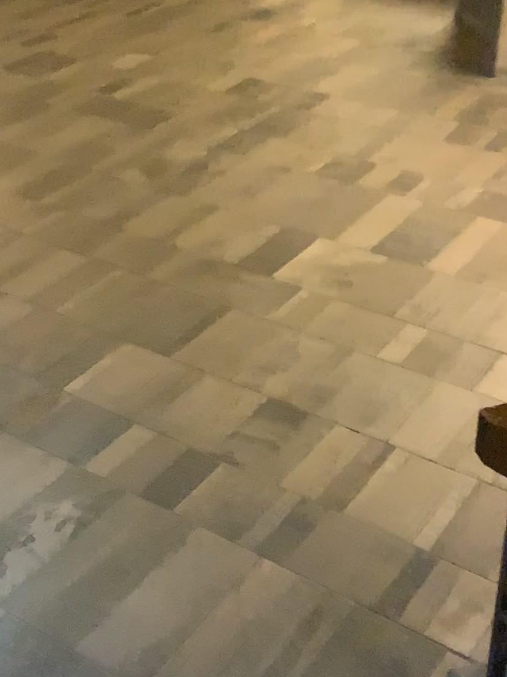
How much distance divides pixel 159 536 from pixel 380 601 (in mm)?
762

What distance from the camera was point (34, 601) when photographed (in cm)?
300

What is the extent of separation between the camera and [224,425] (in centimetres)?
368

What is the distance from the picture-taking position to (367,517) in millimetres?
3245

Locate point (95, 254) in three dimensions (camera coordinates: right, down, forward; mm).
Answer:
(-768, -404, 4784)

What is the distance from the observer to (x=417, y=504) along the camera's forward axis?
3.28 metres

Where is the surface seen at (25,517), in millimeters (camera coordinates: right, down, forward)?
(-768, 605, 3294)

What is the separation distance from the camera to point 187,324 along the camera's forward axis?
4.26 m

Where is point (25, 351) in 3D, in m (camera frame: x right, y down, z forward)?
(-0.96, 0.06, 4.13)

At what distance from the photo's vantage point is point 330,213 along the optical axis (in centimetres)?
499

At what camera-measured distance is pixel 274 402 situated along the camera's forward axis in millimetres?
3781

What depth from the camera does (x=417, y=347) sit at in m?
4.04

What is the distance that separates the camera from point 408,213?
16.3 ft
